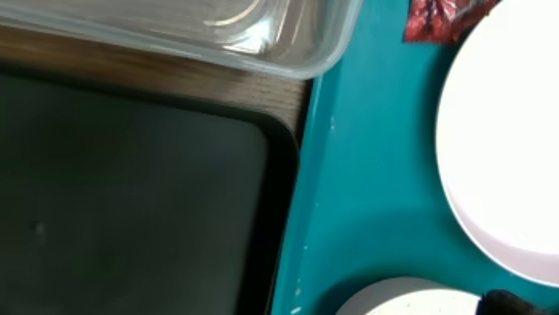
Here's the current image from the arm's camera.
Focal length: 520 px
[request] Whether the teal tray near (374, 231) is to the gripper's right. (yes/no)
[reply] yes
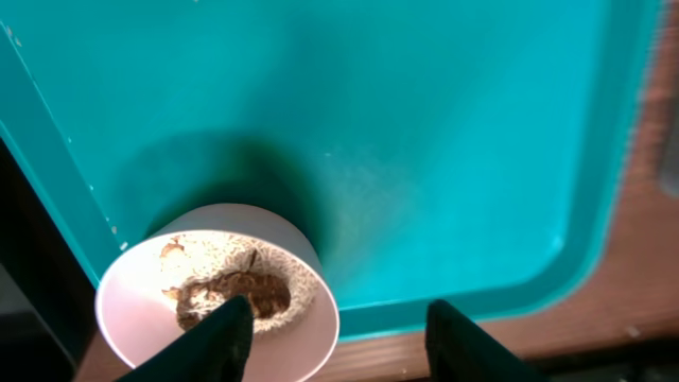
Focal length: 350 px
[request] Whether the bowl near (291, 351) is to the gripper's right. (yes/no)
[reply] no
